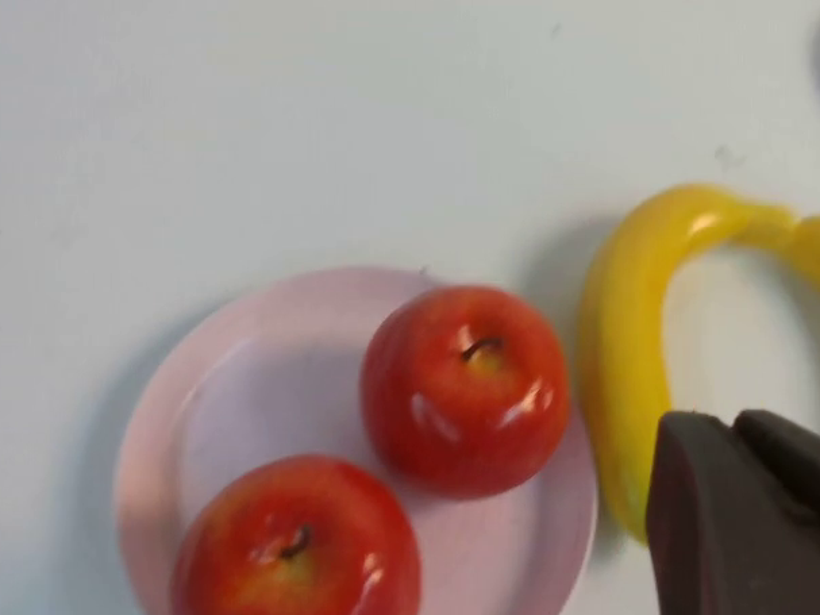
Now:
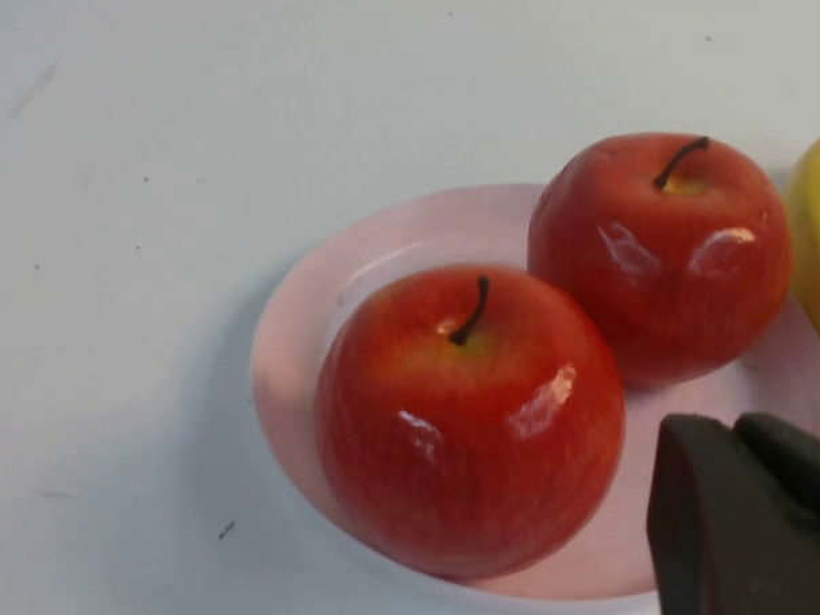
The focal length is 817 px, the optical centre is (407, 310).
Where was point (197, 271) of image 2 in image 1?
[61, 361]
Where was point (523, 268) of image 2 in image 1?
[365, 347]
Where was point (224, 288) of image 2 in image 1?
[89, 381]
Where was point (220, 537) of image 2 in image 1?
out of view
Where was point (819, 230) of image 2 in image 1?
[604, 347]
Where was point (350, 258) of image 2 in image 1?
[206, 354]
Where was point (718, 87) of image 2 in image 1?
[557, 101]
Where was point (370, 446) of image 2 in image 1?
out of view
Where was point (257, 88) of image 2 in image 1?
[102, 103]
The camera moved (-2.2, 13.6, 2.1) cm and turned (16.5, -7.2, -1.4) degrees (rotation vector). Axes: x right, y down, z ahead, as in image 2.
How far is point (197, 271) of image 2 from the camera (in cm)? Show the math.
Match in image 1: (61, 361)
Lens distortion: small
With the camera's turn undone = (61, 361) rotated by (-16.5, 7.2, 1.4) degrees = (157, 593)
Disparity in y = 593 − 271 = 322 px
Pixels from centre = 593 − 310 = 283 px
Depth = (focal length × move down − pixels from centre × move ahead) / disparity = (817 × 13.6 − 283 × 2.1) / 322 = (11111.2 − 594.3) / 322 = 10516.9 / 322 = 32.7 cm
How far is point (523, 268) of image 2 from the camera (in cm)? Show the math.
Match in image 1: (365, 347)
Lens distortion: small
With the camera's turn undone = (365, 347) rotated by (-16.5, 7.2, 1.4) degrees = (465, 594)
Disparity in y = 594 − 268 = 326 px
Pixels from centre = 594 − 310 = 284 px
Depth = (focal length × move down − pixels from centre × move ahead) / disparity = (817 × 13.6 − 284 × 2.1) / 326 = (11111.2 − 596.4) / 326 = 10514.8 / 326 = 32.3 cm
